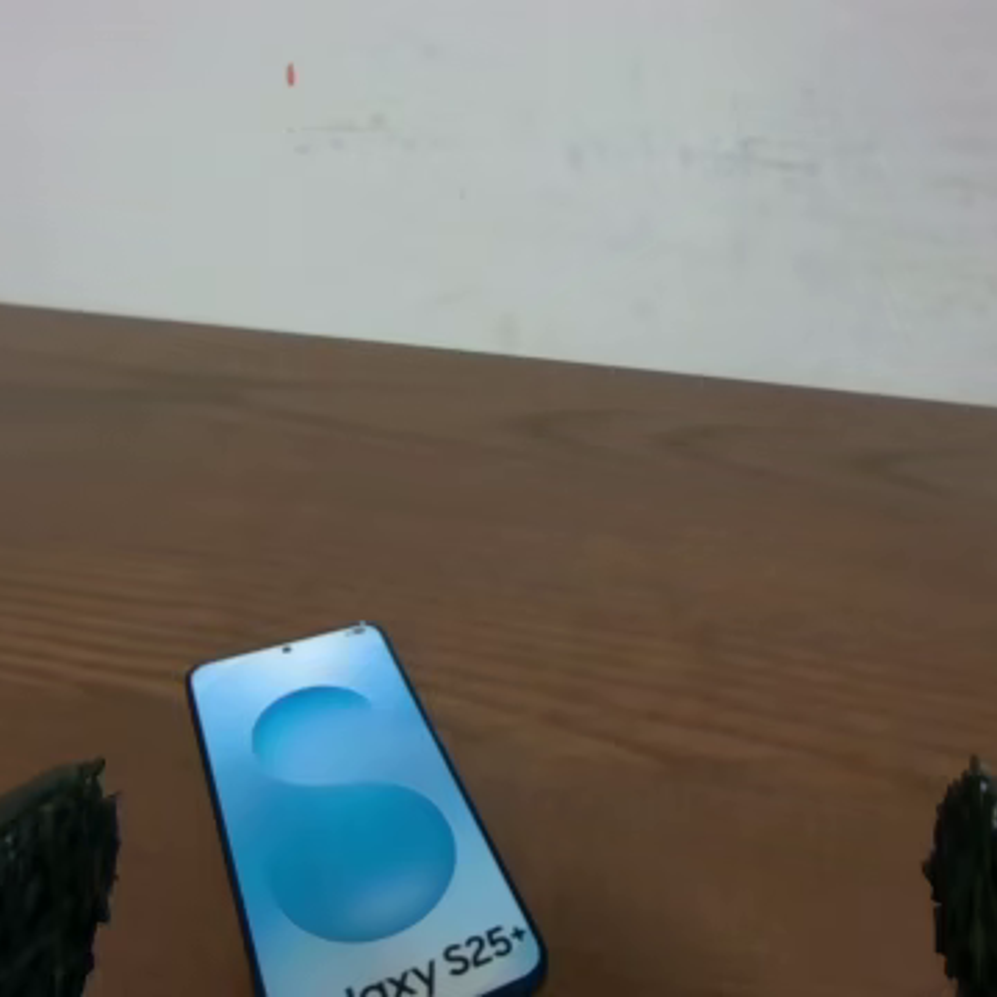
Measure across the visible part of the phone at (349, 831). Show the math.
Real size ≈ 7.4 cm
Edge pixels: (227, 862), (468, 802)
Size in pixels = √((468 − 227)² + (862 − 802)²) = 248 px
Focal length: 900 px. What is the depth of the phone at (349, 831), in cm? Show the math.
Depth = focal length × real size / size in pixels = 900 × 7.4 / 248 = 26.9 cm
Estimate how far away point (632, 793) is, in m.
0.306
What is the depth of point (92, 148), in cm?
57.9
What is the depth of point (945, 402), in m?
0.610
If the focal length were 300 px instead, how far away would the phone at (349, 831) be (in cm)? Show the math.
Depth = focal length × real size / size in pixels = 300 × 7.4 / 248 = 9.0 cm
